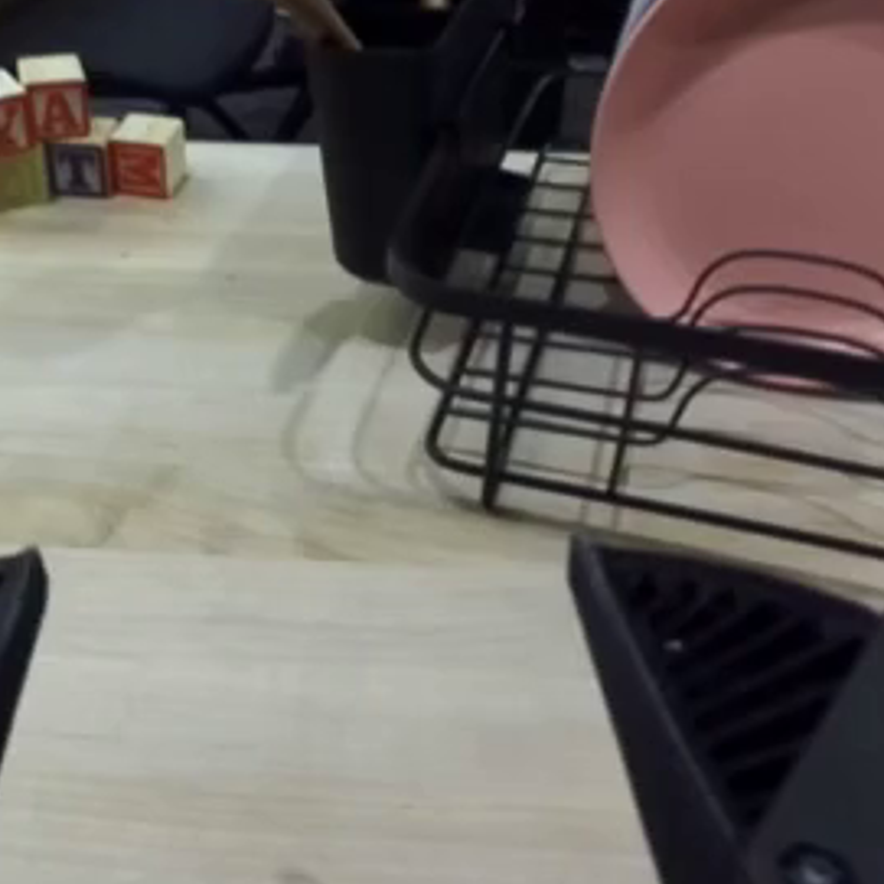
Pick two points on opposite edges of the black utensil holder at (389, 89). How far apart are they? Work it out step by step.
Actual span ≈ 5.9 cm
Opposite edges: (310, 46), (454, 115)
Span in pixels = √((454 - 310)² + (115 - 46)²) = 160 px
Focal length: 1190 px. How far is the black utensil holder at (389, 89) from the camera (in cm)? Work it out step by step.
Depth = focal length · actual span / span in pixels = 1190 · 5.9 / 160 = 43.9 cm
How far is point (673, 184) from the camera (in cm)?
46.7
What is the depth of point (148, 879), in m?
0.31
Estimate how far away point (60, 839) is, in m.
0.32
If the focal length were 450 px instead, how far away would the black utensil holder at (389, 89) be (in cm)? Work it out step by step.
Depth = focal length · actual span / span in pixels = 450 · 5.9 / 160 = 16.6 cm
